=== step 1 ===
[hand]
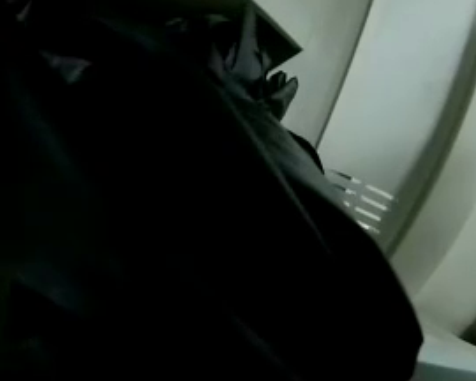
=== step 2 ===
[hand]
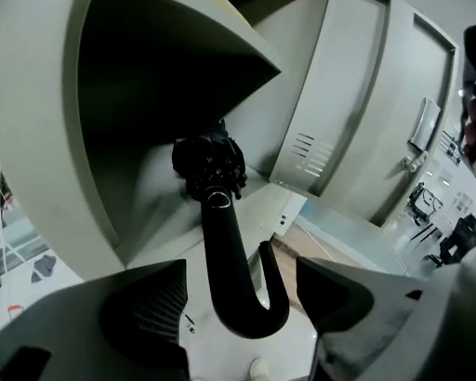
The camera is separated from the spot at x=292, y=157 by 0.242 metres.
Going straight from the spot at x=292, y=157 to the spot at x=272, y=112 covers 0.092 metres.
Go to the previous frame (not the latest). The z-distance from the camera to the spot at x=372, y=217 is 0.230 metres.
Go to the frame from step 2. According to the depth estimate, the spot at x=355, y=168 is 0.194 metres from the camera.
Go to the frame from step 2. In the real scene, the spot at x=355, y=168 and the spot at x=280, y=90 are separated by 0.189 metres, point to point.
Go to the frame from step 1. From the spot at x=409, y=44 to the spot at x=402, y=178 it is 0.115 metres.
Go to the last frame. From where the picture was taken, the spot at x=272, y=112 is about 0.237 metres away.
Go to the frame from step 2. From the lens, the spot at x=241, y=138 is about 0.292 metres away.
